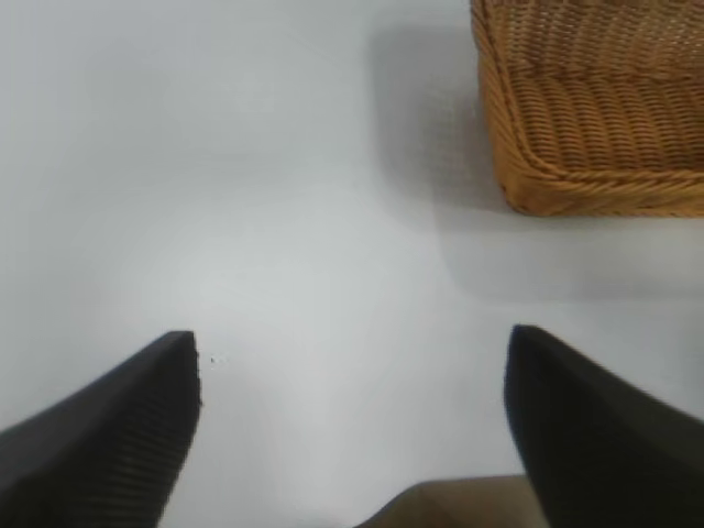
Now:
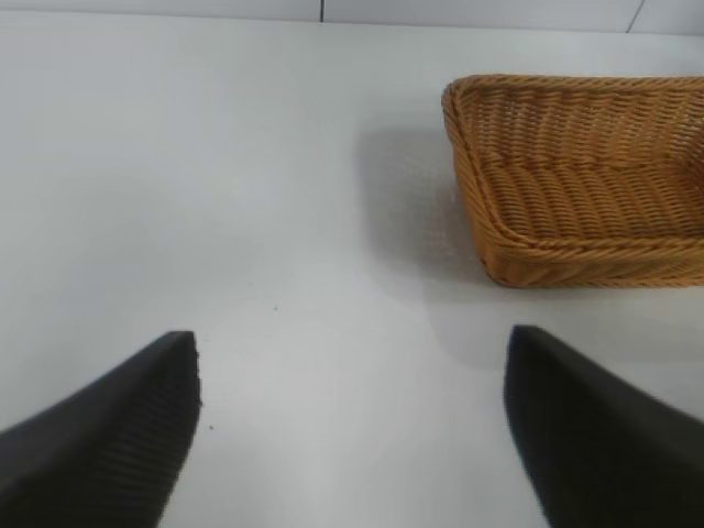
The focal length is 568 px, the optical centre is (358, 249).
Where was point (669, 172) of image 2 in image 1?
out of view
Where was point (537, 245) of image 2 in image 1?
[567, 177]
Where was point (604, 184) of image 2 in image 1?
[642, 99]
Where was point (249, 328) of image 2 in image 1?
[249, 254]
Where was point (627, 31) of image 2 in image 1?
out of view
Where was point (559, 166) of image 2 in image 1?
[594, 77]
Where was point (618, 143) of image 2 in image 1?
[663, 52]
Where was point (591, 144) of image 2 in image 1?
[632, 52]
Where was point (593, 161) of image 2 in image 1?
[632, 72]
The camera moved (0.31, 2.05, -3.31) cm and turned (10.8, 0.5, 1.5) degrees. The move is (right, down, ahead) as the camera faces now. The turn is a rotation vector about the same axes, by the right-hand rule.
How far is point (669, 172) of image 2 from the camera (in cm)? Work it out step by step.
Match in image 1: out of view, so can't triangulate
Depth ≈ 53.7 cm
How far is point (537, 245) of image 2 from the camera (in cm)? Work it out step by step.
Match in image 1: (567, 177)
Lens distortion: small
With the camera's turn undone = (567, 177) rotated by (-10.8, -0.5, -1.5) degrees = (559, 279)
Parallax in y = 279 - 245 = 34 px
Pixels from centre = 279 - 249 = 30 px
Depth = (focal length · move down - pixels from centre · move ahead) / parallax = (568 · 2.05 - 30 · (-3.31)) / 34 = (1164.4 - (-99.3)) / 34 = 1263.7 / 34 = 37.2 cm
